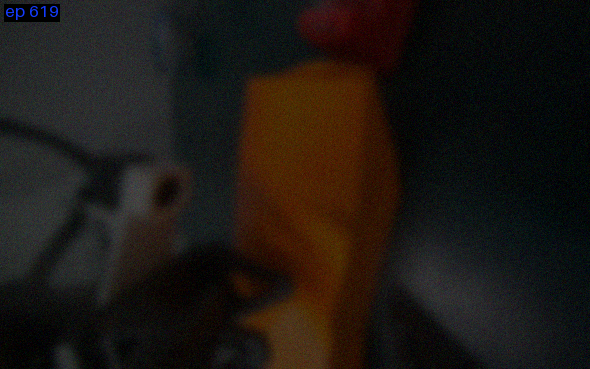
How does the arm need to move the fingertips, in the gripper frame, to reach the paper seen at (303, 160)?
Right by 0.003 m / up by 0.035 m / forward by 0.066 m
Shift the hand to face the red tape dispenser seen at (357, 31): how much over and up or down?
Right by 0.036 m / up by 0.106 m
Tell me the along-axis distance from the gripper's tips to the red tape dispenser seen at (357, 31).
0.091 m
